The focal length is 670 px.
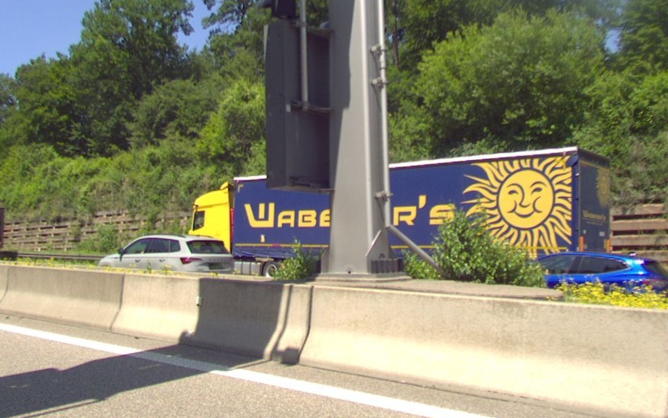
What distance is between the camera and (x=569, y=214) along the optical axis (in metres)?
18.2

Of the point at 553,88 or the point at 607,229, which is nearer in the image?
the point at 607,229

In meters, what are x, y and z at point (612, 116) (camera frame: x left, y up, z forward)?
(-11.54, 3.75, 28.91)

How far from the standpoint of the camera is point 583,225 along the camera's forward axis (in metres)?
18.0

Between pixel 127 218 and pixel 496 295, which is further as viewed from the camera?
pixel 127 218

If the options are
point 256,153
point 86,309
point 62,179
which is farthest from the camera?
point 62,179

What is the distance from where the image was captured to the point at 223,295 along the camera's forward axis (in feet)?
26.5

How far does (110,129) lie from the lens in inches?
2991

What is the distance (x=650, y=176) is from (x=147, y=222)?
34870 mm

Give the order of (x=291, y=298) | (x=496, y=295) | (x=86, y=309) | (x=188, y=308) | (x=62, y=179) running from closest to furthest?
(x=496, y=295)
(x=291, y=298)
(x=188, y=308)
(x=86, y=309)
(x=62, y=179)

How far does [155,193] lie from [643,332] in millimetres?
43654

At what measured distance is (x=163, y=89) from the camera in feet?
241

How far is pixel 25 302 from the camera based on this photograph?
429 inches

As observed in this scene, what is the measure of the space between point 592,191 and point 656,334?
1347 centimetres

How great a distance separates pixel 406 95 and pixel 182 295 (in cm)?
4830

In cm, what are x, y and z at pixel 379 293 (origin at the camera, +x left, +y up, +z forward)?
(-44, -82, 673)

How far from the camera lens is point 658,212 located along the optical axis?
61.7 ft

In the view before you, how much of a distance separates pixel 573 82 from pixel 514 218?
521 inches

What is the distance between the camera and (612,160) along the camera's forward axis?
17536mm

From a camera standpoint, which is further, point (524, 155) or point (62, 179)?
point (62, 179)

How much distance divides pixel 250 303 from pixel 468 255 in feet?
8.59

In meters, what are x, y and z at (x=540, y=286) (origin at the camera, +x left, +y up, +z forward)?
(-2.28, -0.84, 7.64)

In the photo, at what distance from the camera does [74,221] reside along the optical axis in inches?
2067
